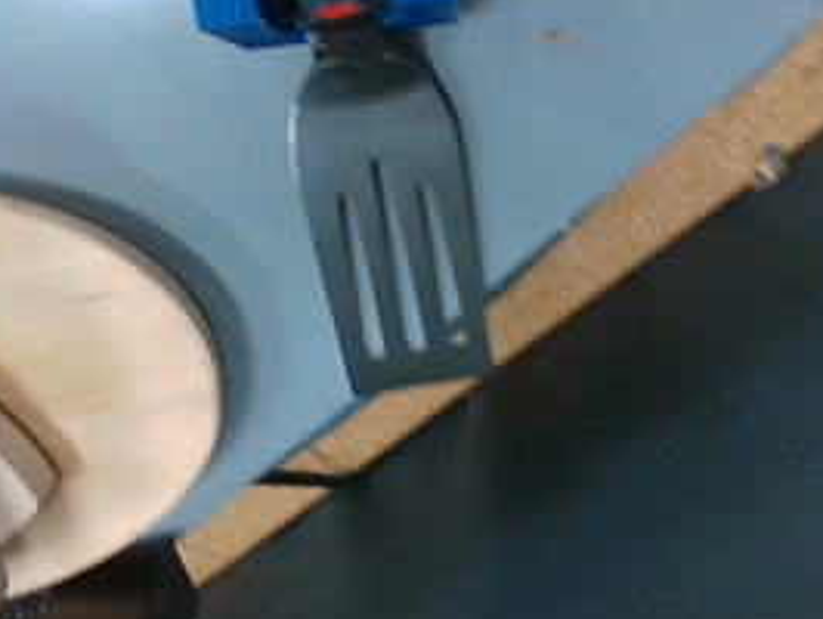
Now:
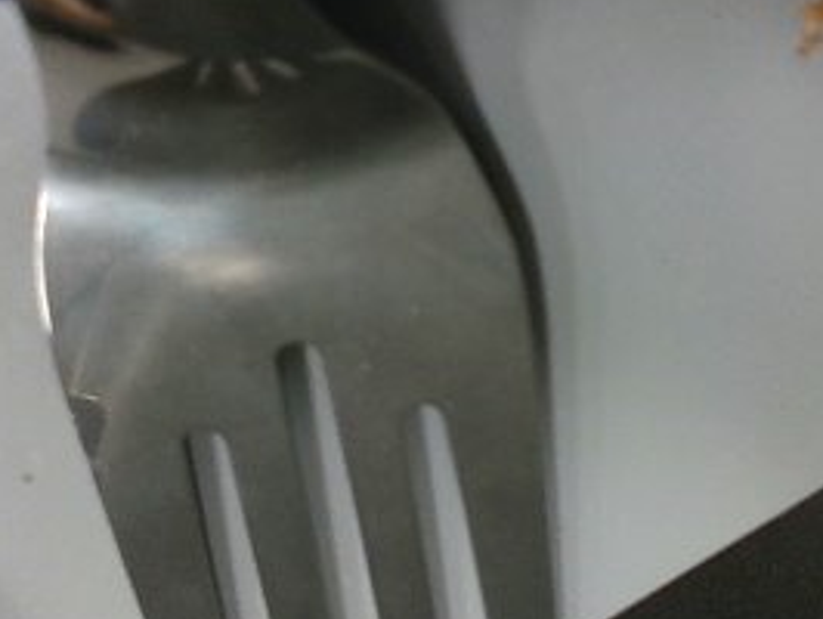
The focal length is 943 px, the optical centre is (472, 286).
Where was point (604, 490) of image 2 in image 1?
[495, 220]
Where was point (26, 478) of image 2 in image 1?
[275, 221]
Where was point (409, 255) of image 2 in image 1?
[419, 125]
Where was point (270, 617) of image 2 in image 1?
[370, 271]
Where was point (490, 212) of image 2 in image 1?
[445, 109]
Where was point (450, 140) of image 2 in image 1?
[427, 83]
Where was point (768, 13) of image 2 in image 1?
[536, 38]
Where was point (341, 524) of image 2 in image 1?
[397, 229]
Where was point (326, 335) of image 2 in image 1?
[391, 154]
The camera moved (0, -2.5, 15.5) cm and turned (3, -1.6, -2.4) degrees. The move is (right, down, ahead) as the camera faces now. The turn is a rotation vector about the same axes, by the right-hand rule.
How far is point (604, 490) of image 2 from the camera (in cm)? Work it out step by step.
Match in image 1: (495, 220)
Lens distortion: small
Corrected for the turn = (495, 220) rotated by (-3, 1.6, 2.4) degrees = (523, 271)
Disparity in y = 271 - 490 = -219 px
Pixels from centre = 271 - 286 = -15 px
Depth = (focal length * move down - pixels from centre * move ahead) / disparity = (943 * (-2.5) - (-15) * 15.5) / (-219) = (-2357.5 - (-232.5)) / (-219) = -2125 / (-219) = 9.7 cm
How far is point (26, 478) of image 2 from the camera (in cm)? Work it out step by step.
Match in image 1: (275, 221)
Lens distortion: small
Corrected for the turn = (275, 221) rotated by (-3, 1.6, 2.4) degrees = (305, 263)
Disparity in x = 305 - 26 = 279 px
Pixels from centre = 305 - 472 = -167 px
Depth = (focal length * move right - pixels from centre * move ahead) / disparity = (943 * 0 - (-167) * 15.5) / 279 = (0 - (-2588.5)) / 279 = 2588.5 / 279 = 9.3 cm
